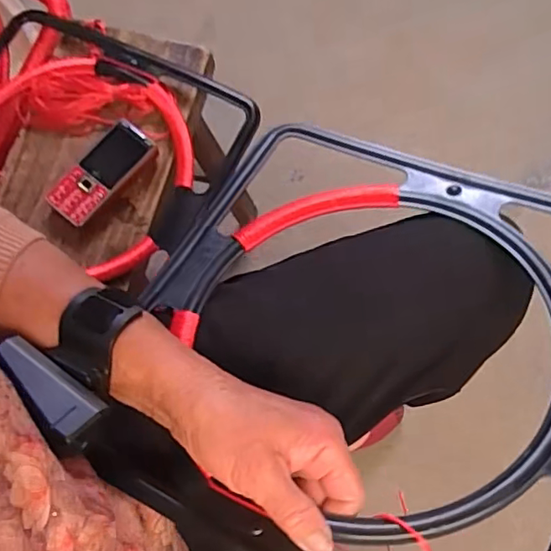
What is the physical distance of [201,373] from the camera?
0.980ft

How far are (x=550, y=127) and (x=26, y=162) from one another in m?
0.885

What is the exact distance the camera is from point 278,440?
284mm

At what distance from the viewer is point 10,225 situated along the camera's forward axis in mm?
358

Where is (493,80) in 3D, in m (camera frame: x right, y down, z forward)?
(0.403, -0.325, 1.141)

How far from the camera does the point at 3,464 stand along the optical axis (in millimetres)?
233

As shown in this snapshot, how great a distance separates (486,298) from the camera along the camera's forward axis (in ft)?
1.350

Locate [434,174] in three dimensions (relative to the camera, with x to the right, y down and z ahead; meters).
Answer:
(0.123, -0.067, 0.458)

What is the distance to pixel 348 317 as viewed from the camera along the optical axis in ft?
1.379

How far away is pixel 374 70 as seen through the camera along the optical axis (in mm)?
1181

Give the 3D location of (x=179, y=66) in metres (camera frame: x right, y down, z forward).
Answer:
(-0.116, -0.229, 0.764)

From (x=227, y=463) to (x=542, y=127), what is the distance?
3.363 feet

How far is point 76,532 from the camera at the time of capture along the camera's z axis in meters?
0.244

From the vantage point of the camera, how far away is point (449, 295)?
1.360ft
